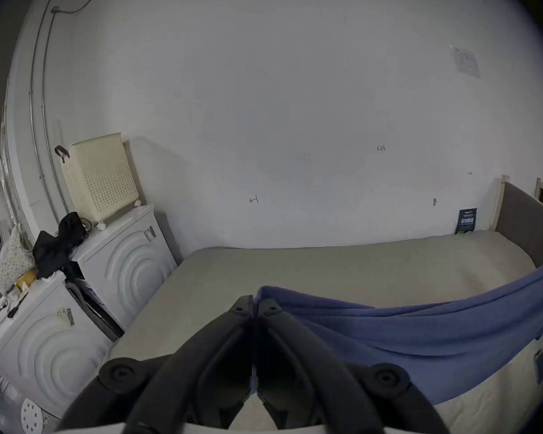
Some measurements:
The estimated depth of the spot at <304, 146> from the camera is 80.6 centimetres.
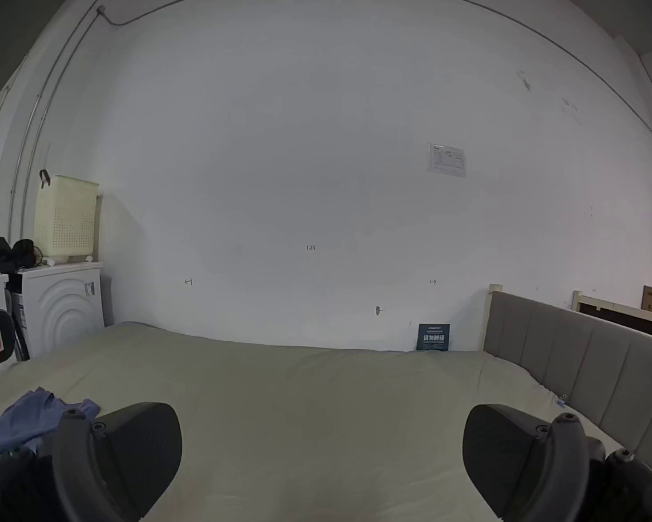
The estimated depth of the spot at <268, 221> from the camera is 118.3 centimetres.
